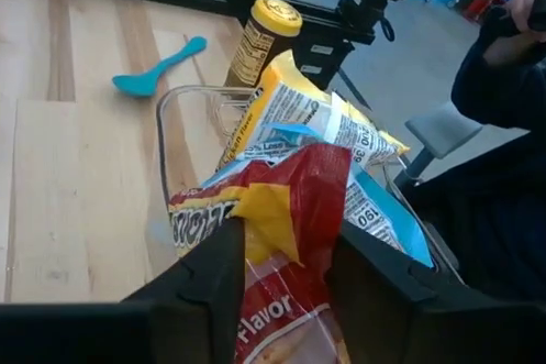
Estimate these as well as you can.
up/down move to align with the red packet located at (287, 203) (tool frame) = Up by 0.015 meters.
